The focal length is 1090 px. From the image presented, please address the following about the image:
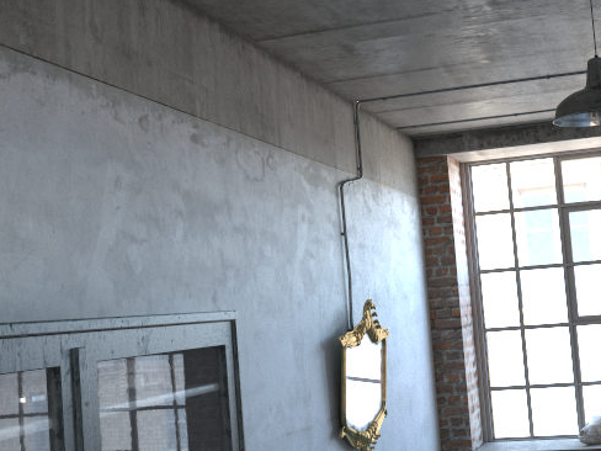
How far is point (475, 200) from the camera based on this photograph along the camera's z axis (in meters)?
11.3

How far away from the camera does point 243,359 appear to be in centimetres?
586

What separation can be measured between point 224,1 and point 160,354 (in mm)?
2560

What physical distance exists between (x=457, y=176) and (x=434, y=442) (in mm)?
2701

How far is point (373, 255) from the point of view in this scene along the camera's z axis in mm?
8727

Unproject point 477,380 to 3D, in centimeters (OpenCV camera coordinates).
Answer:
(180, 157, 1103)

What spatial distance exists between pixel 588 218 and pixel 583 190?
29 cm

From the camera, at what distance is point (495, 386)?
11108 mm

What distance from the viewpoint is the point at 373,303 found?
8.58m

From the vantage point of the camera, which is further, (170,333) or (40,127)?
(40,127)

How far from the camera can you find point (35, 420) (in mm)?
2911

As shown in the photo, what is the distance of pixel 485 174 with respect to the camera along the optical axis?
11.3m

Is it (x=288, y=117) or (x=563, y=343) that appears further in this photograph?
(x=563, y=343)

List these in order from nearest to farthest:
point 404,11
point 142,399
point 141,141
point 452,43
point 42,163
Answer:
1. point 142,399
2. point 42,163
3. point 141,141
4. point 404,11
5. point 452,43

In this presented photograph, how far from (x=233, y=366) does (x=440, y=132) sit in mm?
6595

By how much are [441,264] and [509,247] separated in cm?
98

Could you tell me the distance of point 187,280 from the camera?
5286 mm

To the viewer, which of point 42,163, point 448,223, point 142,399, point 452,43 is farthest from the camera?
point 448,223

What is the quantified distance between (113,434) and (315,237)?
410 cm

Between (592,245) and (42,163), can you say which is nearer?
(42,163)

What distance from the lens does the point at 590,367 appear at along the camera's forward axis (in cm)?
1082

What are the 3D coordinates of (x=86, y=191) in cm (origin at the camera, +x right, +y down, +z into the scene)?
(-86, -14, 444)

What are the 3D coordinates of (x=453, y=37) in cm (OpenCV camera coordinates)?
(95, -117, 674)
